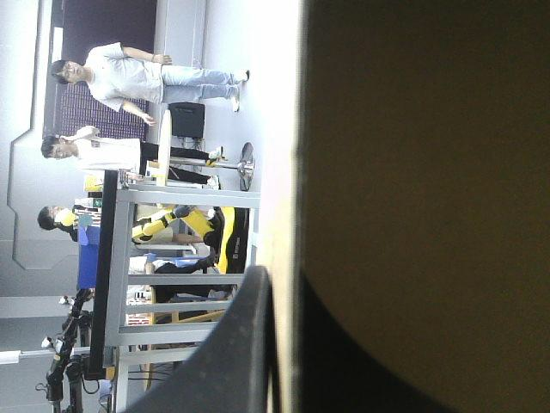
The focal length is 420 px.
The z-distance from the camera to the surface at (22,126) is 5.18 m.
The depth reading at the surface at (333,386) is 0.06 m.
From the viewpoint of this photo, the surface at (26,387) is 3.67 m away.
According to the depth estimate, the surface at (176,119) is 5.11 m from the camera.
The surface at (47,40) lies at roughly 5.17 m from the camera.
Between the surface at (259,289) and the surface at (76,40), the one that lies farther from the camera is the surface at (76,40).
